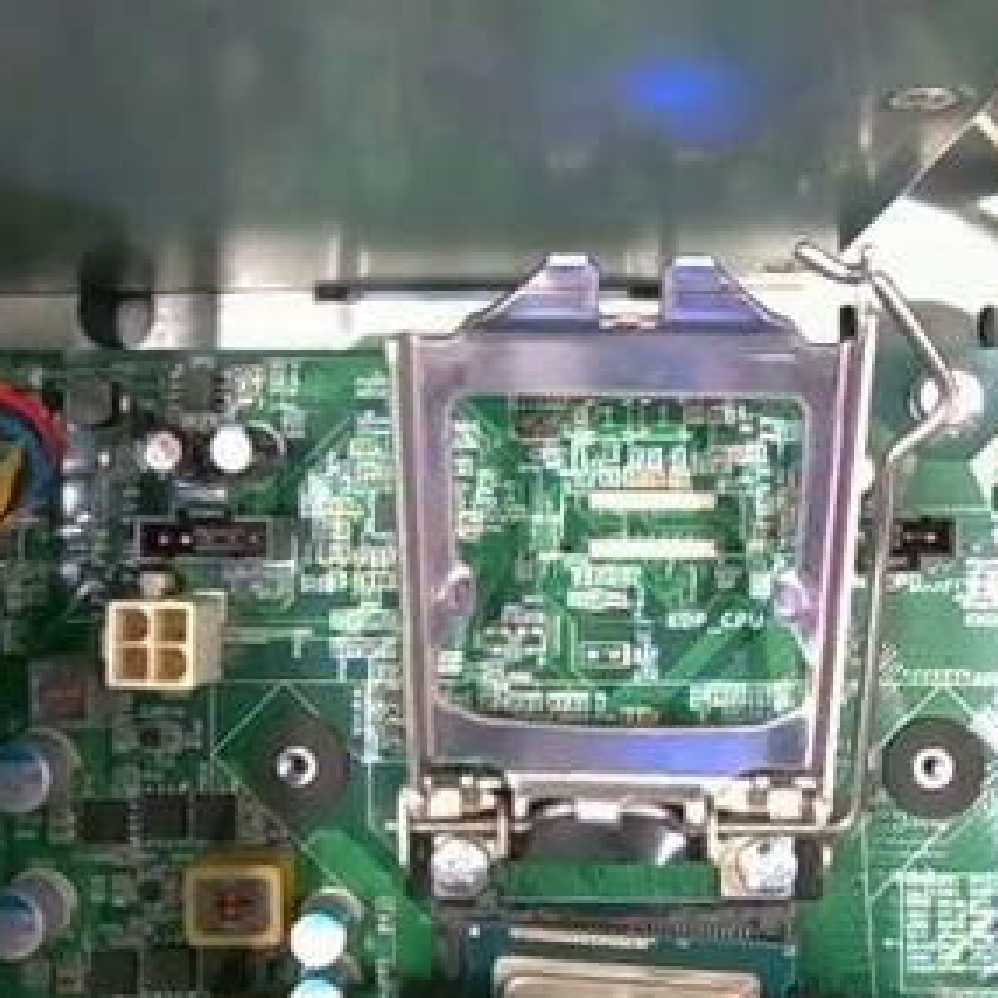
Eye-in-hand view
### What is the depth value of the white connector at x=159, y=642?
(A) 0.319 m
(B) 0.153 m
B

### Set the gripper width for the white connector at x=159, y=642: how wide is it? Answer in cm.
1.3 cm

